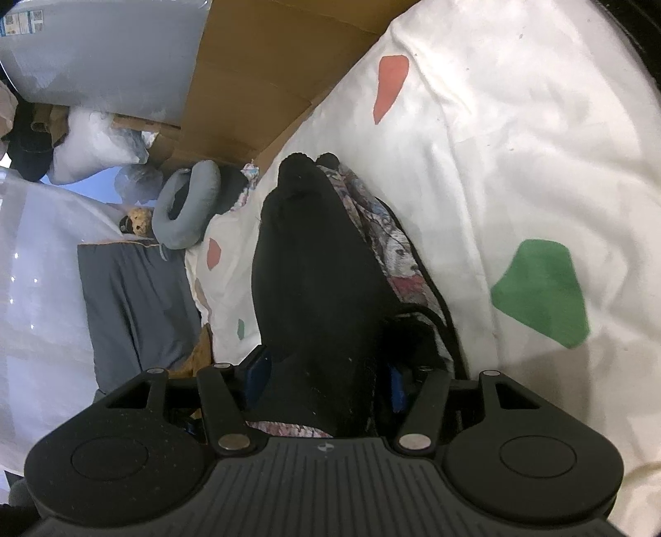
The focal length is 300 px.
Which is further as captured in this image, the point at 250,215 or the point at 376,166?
the point at 250,215

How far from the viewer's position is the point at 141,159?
2.254 feet

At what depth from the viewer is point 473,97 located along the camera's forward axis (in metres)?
0.159

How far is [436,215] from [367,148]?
12.7cm

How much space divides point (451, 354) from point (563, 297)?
6.1cm

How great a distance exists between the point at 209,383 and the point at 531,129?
0.185 metres

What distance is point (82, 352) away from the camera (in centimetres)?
80.2

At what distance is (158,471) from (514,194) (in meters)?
0.175

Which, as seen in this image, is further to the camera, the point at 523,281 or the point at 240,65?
the point at 240,65

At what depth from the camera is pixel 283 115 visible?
550 millimetres

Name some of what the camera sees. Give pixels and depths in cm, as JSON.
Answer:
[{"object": "white bedsheet", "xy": [517, 173], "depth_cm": 13.1}]

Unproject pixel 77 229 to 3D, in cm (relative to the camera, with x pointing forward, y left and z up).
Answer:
(78.8, 86.0, 16.5)

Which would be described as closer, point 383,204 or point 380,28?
point 383,204

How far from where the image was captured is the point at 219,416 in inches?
2.49

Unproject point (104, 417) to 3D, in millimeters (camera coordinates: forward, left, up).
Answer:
(52, 52, -33)

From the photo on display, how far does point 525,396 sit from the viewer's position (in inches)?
2.62

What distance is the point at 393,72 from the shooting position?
0.792 ft

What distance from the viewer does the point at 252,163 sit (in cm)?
81.4
